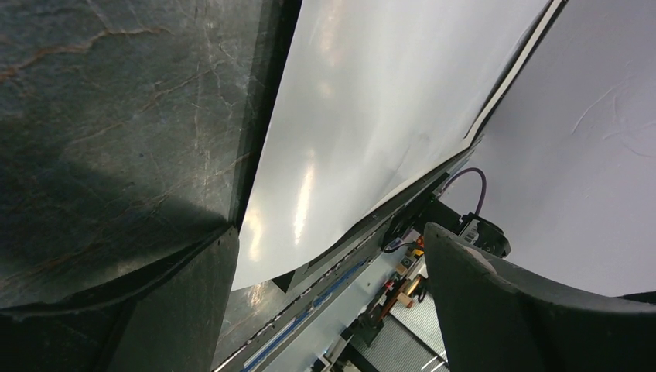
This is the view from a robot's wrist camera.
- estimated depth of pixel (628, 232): 63 centimetres.
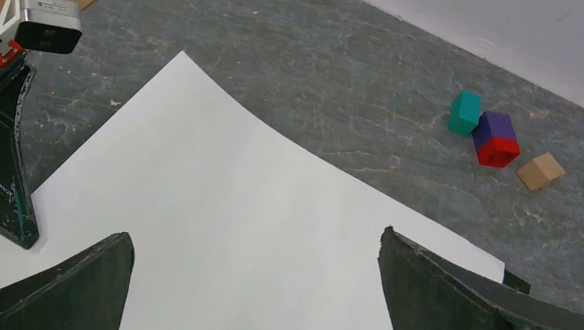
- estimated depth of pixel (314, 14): 61 centimetres.
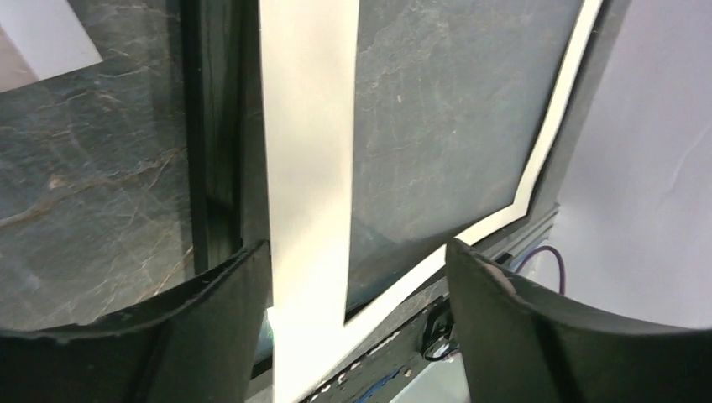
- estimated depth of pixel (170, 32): 12 centimetres.
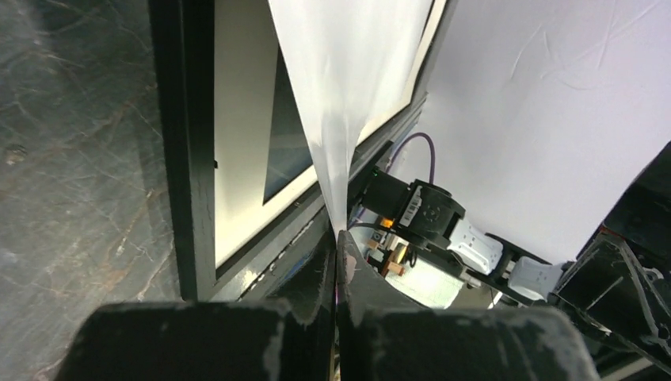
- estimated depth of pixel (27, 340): 13 centimetres.
